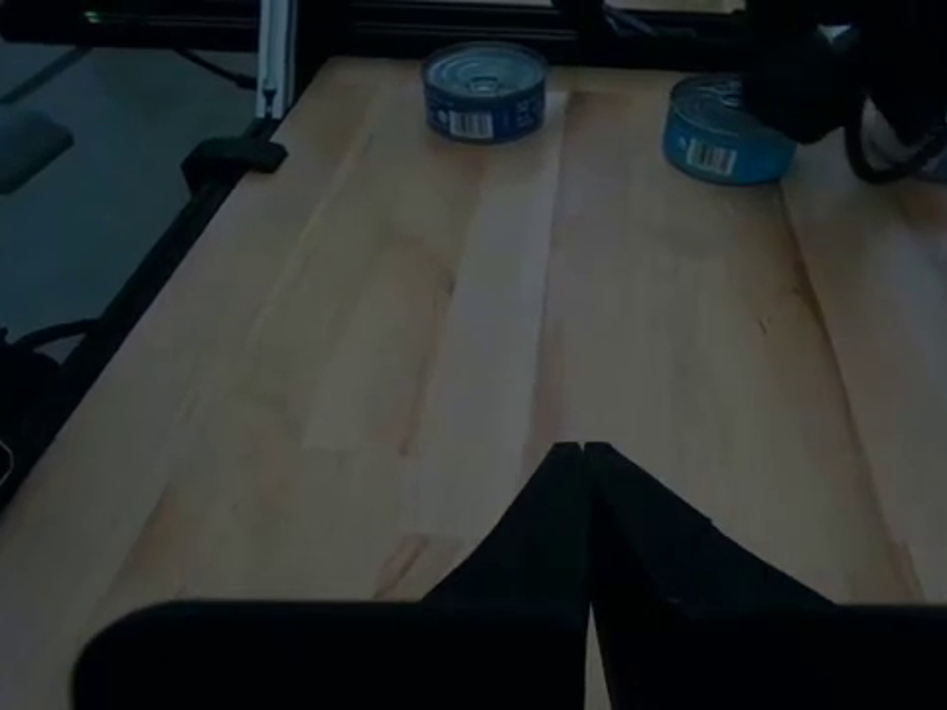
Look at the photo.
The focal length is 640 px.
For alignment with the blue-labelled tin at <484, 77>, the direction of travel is left.
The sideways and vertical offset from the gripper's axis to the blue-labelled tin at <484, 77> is 3.6 cm left and 8.1 cm up.
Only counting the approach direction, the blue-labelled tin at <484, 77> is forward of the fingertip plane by 36.8 cm.
